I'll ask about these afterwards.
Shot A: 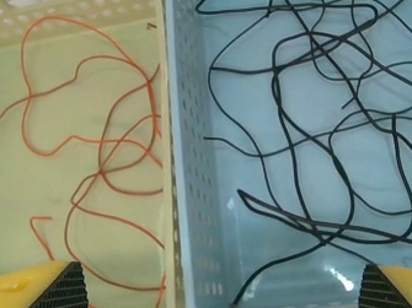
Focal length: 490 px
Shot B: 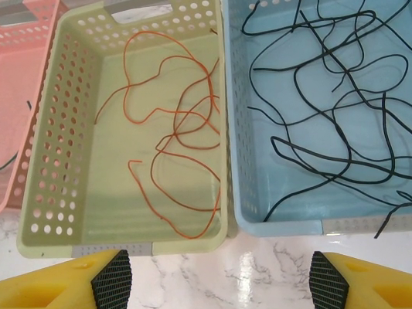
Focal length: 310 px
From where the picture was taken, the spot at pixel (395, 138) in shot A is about 34.6 centimetres away.
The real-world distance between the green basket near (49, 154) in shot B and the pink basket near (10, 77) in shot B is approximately 24.6 centimetres.
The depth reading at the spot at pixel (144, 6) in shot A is 42.2 centimetres.
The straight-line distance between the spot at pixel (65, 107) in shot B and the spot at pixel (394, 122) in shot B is 37.2 centimetres.
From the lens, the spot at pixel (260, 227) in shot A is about 36.4 centimetres away.
